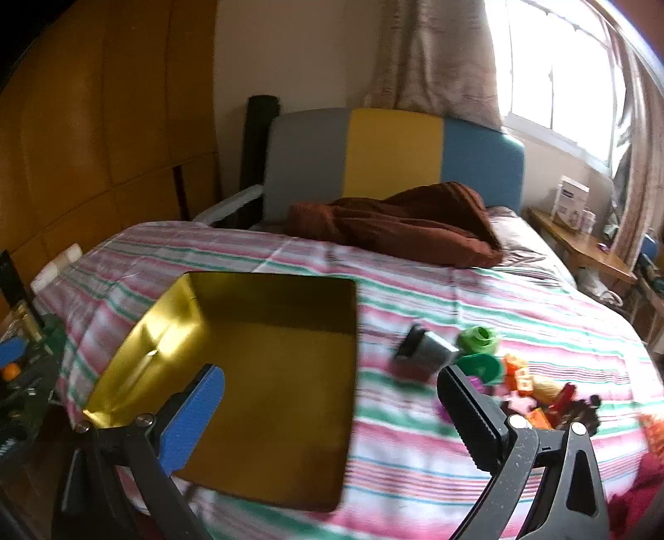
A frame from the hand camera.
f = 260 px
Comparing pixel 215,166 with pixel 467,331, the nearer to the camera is pixel 467,331.
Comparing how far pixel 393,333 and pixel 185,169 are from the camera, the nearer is pixel 393,333.
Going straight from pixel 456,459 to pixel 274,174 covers 116cm.
